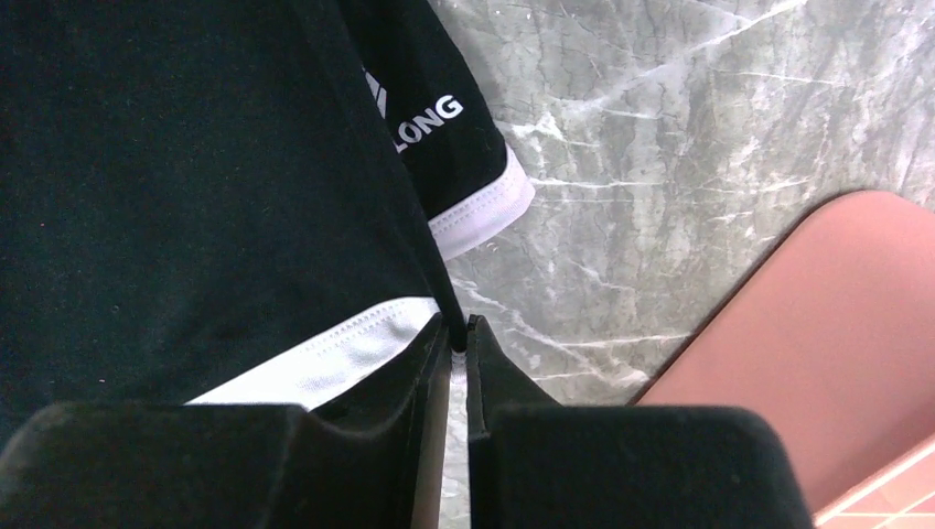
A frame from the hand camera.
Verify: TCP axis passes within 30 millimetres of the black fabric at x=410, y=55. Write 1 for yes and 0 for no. 0
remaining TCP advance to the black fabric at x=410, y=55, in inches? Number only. 1.3
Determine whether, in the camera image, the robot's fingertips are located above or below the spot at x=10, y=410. above
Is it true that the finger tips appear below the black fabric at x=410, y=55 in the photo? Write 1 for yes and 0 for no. 1
